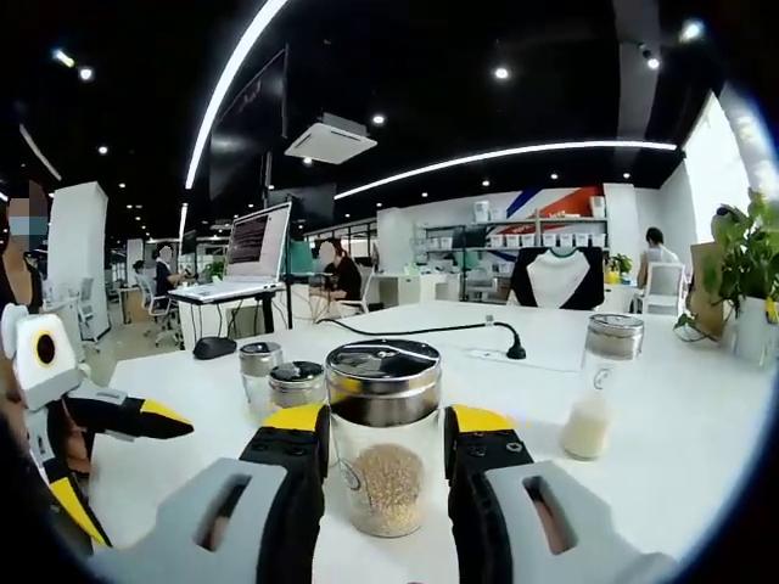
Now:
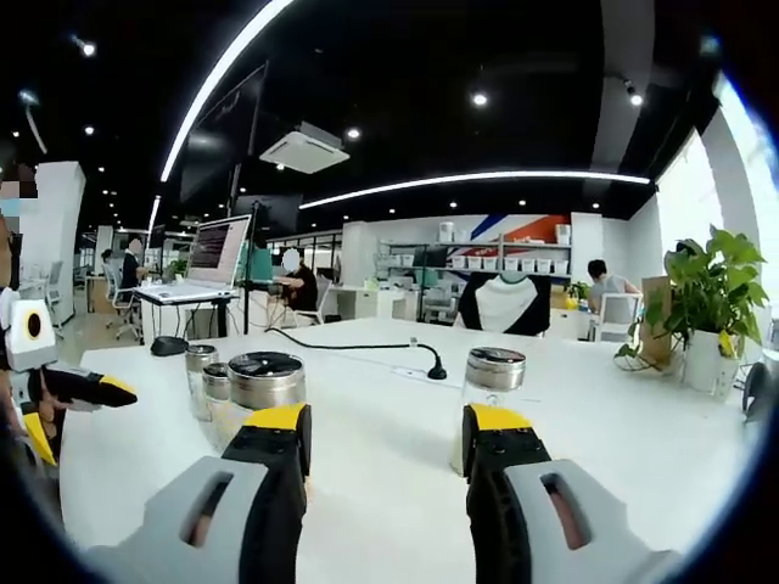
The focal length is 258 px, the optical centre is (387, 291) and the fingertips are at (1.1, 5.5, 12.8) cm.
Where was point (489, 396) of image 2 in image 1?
[603, 367]
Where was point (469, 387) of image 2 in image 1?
[590, 356]
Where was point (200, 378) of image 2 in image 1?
[264, 384]
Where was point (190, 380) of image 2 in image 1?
[247, 386]
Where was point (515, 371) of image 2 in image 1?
[636, 336]
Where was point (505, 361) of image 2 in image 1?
[623, 326]
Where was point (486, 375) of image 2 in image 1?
[610, 341]
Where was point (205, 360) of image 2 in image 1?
[266, 361]
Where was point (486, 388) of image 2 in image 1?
[608, 357]
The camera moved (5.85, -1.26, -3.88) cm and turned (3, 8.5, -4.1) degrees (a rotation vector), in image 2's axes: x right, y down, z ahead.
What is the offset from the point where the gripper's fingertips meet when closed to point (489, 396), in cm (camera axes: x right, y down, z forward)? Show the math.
In image 1: (603, 367)
Lens distortion: too large to triangulate
Depth ≈ 18.6 cm
Right of the camera ≈ 8.4 cm
Down from the camera ≈ 8.5 cm
From the fingertips = (right, down, depth) - fingertips = (8.4, 8.5, 18.6) - (1.1, 5.5, 12.8) = (7.3, 3.0, 5.8) cm
Is that point where the fingertips would close? no
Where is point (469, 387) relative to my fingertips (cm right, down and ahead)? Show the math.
In image 1: (590, 356)
Lens distortion: too large to triangulate
Depth ≈ 20.4 cm
Right of the camera ≈ 7.1 cm
Down from the camera ≈ 8.3 cm
From the fingertips = (right, down, depth) - fingertips = (7.1, 8.3, 20.4) - (1.1, 5.5, 12.8) = (6.0, 2.8, 7.6) cm
Is that point where the fingertips would close? no
